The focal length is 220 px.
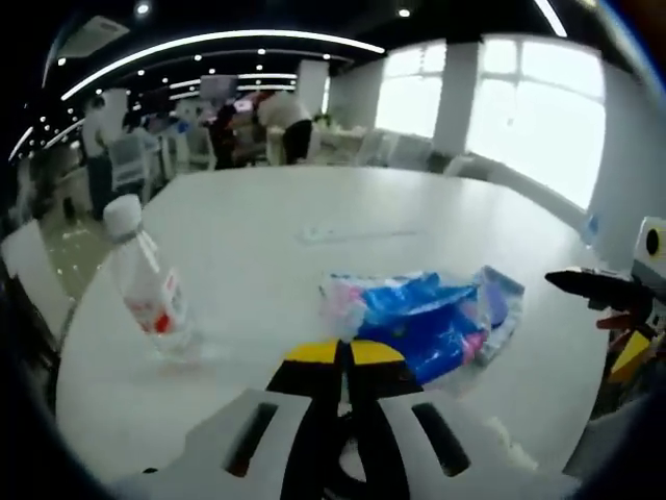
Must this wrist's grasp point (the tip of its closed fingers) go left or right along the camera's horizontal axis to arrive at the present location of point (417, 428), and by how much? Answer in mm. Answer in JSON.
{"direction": "right", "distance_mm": 24}

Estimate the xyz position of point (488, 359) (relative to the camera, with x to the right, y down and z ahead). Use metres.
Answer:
(0.192, 0.152, 0.215)

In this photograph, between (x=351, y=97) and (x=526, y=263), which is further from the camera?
(x=351, y=97)

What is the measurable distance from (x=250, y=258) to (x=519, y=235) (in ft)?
2.665

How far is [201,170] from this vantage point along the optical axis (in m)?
1.966

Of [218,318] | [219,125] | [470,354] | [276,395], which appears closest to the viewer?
[276,395]

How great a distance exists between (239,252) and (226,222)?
0.131 metres

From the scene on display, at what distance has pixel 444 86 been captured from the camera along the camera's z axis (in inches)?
91.91

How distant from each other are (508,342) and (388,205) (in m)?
0.476

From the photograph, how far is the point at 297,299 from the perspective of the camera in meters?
0.284

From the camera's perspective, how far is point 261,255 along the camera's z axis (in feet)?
1.163

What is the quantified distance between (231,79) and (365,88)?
3194 mm

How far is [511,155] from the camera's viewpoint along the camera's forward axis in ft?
5.890

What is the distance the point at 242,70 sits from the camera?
157.25 inches

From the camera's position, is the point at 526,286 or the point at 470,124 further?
the point at 470,124

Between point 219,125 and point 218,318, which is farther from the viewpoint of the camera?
point 219,125

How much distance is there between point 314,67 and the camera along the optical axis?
416.8cm

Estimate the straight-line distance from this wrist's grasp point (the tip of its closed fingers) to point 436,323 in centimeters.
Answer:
7.6

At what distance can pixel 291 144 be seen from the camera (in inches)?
83.09

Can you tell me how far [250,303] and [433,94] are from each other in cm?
371.6

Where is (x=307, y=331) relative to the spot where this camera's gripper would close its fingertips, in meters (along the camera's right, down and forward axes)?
(-0.038, 0.051, 0.119)

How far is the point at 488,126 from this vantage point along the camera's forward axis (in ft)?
6.455

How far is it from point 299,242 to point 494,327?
362mm

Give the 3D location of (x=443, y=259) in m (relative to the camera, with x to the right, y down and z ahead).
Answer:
(0.202, 0.031, 0.409)

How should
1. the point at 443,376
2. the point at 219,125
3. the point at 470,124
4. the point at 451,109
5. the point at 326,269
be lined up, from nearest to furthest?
the point at 443,376 < the point at 326,269 < the point at 219,125 < the point at 470,124 < the point at 451,109

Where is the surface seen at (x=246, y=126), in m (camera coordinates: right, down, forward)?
(-1.180, -1.442, 2.250)

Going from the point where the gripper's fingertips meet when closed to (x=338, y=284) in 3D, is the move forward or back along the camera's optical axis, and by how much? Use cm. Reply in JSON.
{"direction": "forward", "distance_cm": 3.4}
